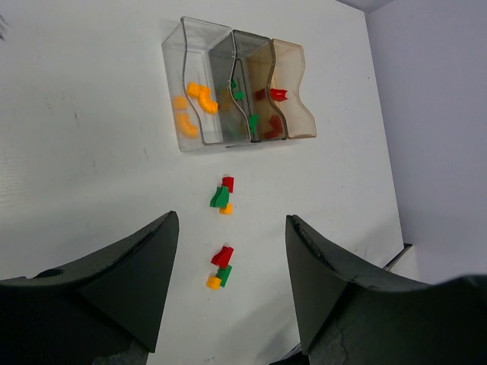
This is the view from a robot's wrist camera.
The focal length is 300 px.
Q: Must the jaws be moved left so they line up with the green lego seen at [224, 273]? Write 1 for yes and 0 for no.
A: 1
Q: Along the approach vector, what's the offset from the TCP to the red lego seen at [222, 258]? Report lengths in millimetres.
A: 110 millimetres ahead.
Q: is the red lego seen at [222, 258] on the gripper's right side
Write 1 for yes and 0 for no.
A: 0
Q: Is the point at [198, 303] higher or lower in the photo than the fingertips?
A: In the photo, the point at [198, 303] appears lower than the fingertips.
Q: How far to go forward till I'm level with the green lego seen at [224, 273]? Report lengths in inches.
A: Around 3.6 inches forward.
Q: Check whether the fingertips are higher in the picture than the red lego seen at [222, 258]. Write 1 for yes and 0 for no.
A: 1.
